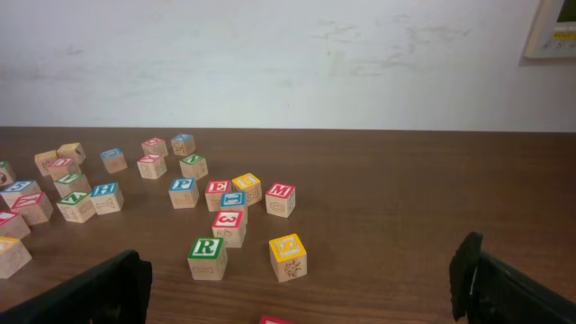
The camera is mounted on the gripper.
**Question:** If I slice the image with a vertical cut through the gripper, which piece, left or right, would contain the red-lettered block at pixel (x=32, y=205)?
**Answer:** left

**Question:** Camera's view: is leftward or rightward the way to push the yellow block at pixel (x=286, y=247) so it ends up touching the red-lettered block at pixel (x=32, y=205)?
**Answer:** leftward

